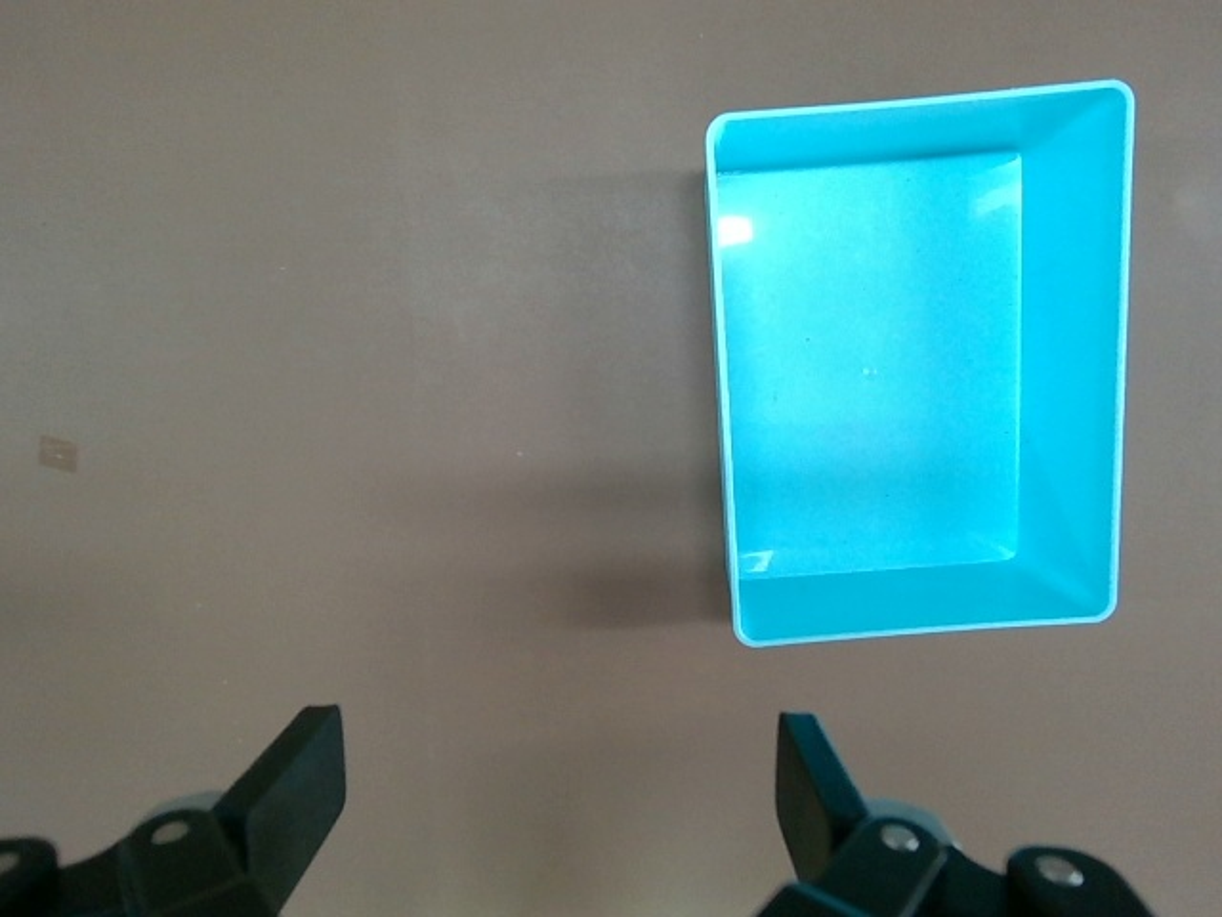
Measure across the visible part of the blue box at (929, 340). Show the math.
Physical size ~ 31.8 cm
Edge pixels: (917, 101), (945, 631)
Apparent size = sqrt((945 - 917)**2 + (631 - 101)**2) = 531 px
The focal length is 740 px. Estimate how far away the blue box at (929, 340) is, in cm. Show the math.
Depth = focal length * physical size / apparent size = 740 * 31.8 / 531 = 44.3 cm
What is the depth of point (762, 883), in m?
0.604
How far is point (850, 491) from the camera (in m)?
0.552
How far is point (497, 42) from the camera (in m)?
0.505
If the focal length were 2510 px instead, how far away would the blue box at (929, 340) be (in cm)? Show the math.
Depth = focal length * physical size / apparent size = 2510 * 31.8 / 531 = 150.3 cm
